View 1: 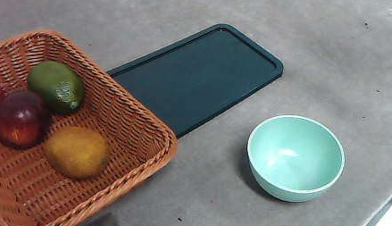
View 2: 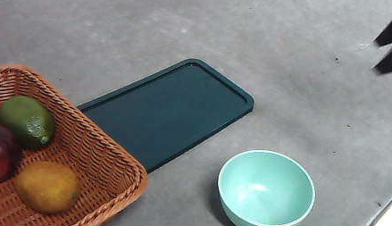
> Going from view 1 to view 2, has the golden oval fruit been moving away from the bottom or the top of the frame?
the top
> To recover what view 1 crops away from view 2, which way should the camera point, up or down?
up
